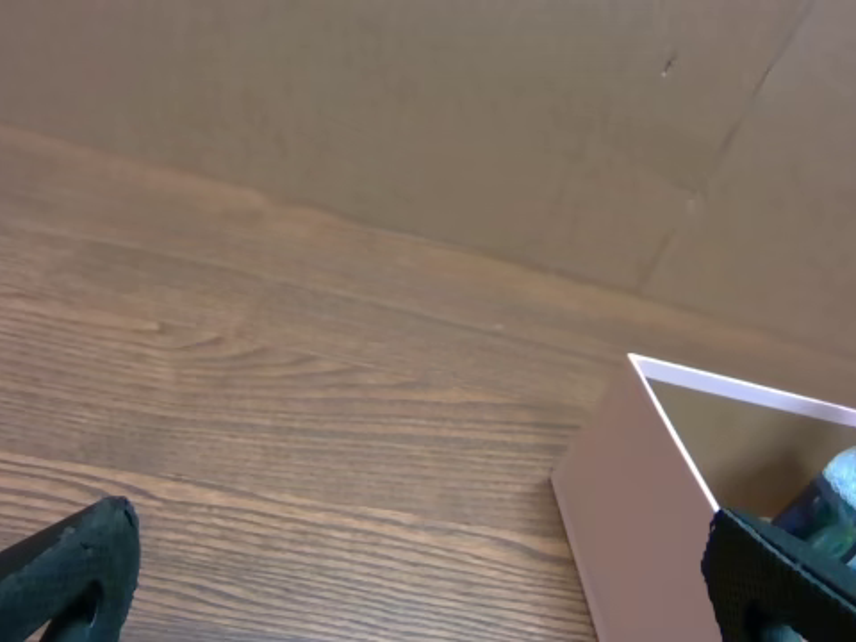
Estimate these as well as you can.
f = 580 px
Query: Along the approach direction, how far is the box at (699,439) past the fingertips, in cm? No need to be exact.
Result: 23 centimeters
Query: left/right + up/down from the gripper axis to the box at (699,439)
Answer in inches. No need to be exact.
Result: Right by 7 inches, down by 6 inches
